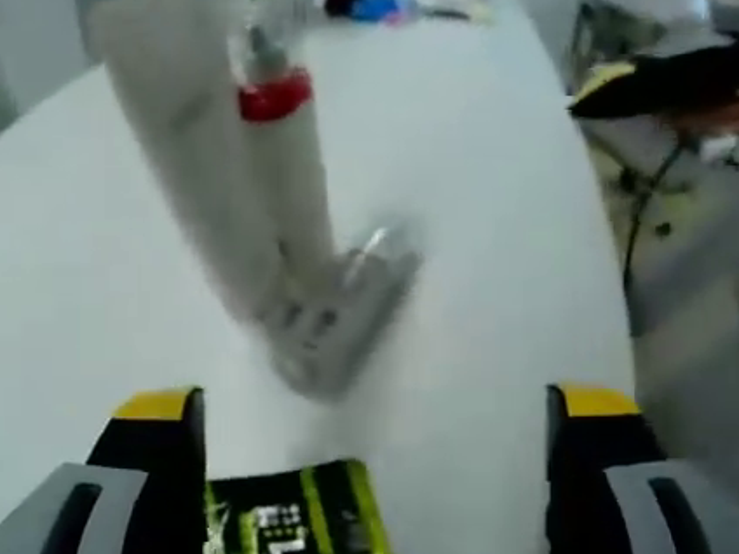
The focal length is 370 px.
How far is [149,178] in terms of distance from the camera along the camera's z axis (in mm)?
320

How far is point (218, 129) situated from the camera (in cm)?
11.9

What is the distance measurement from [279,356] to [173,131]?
121 mm

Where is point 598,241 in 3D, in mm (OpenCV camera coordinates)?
(181, -23, 251)

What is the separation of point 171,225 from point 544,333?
289 millimetres

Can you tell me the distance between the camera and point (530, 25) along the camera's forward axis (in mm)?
718

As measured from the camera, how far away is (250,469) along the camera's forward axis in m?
0.16

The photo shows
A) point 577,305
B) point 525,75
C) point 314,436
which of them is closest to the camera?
point 314,436

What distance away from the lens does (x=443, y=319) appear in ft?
0.71

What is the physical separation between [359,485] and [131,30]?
0.20 meters

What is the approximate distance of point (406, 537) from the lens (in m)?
0.14

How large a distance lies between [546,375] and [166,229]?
29.7cm

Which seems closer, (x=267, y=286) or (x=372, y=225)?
(x=267, y=286)

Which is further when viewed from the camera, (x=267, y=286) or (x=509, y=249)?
(x=509, y=249)

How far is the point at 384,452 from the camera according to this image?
0.558ft

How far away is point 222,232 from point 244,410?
102mm

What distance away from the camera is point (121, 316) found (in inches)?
8.61

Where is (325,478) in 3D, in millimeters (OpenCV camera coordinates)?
(-21, 97, 159)

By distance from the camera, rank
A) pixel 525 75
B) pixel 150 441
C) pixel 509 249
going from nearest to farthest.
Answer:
pixel 150 441 < pixel 509 249 < pixel 525 75

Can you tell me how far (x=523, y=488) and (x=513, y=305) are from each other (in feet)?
0.37

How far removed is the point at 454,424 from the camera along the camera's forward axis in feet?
0.58

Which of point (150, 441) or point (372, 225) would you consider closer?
point (150, 441)

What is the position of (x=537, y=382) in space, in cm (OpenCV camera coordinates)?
(9.4, 6.1, 18.8)
